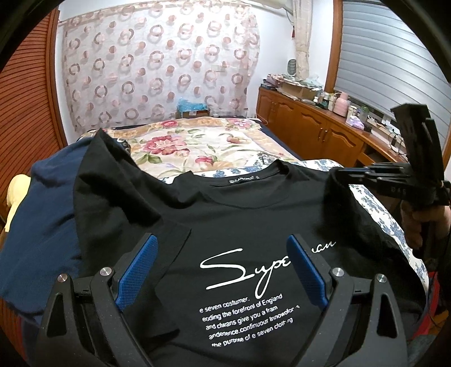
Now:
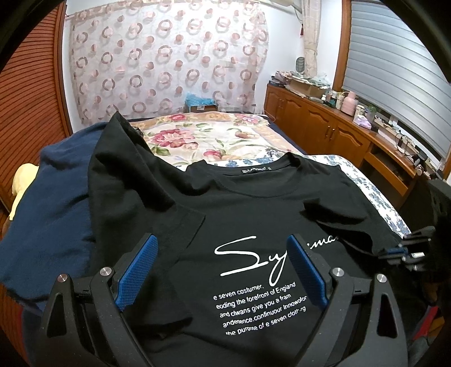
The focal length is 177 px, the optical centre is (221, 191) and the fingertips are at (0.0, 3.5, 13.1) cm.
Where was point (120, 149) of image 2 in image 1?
[103, 169]
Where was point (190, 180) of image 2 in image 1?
[176, 193]
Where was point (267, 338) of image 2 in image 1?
[255, 348]
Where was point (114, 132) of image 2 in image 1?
[97, 150]
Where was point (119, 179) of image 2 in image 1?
[103, 198]
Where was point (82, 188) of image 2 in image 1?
[69, 208]
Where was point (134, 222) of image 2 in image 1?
[120, 239]
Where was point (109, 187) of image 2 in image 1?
[93, 206]
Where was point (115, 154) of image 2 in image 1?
[98, 174]
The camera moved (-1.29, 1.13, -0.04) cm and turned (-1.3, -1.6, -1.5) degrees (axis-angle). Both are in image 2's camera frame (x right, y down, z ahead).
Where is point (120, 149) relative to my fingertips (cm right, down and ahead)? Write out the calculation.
In image 1: (103, 169)
Lens distortion: too large to triangulate
Estimated depth ≈ 14.2 cm
Right of the camera ≈ -9.4 cm
Down from the camera ≈ -3.9 cm
Offset = (right, down, depth) - fingertips = (-9.4, -3.9, 14.2) - (0.0, 3.5, 13.1) = (-9.4, -7.4, 1.1) cm
Is that point where the fingertips would close? no
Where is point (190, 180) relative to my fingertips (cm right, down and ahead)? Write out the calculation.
In image 1: (176, 193)
Lens distortion: small
Corrected for the turn = (176, 193) rotated by (1.3, 1.6, 1.5) degrees = (181, 188)
Parallax in x = 181 - 190 = -9 px, too small to triangulate
Estimated depth ≈ 24.6 cm
Right of the camera = (x - centre x) · depth / focal length = (190 - 221) · 24.6 / 177 = -4.3 cm
Down from the camera = (y - centre y) · depth / focal length = (180 - 191) · 24.6 / 177 = -1.5 cm
Offset = (right, down, depth) - fingertips = (-4.3, -1.5, 24.6) - (0.0, 3.5, 13.1) = (-4.3, -5.0, 11.5) cm
Is that point where the fingertips would close? no
